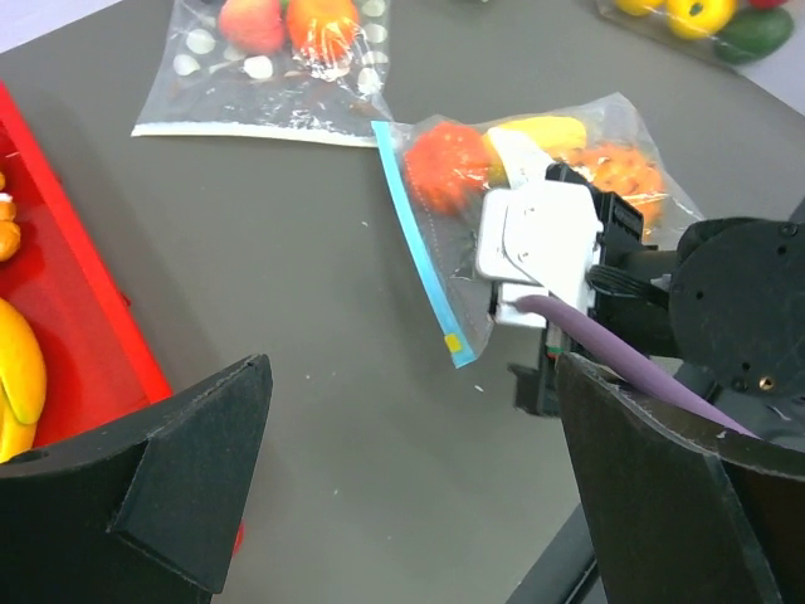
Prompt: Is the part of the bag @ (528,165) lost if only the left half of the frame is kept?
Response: yes

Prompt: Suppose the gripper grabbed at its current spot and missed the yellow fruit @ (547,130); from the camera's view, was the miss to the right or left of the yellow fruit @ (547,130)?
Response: left

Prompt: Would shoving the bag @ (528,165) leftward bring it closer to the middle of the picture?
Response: yes

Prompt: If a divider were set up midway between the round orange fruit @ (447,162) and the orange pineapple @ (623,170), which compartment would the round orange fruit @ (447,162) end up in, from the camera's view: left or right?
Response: left

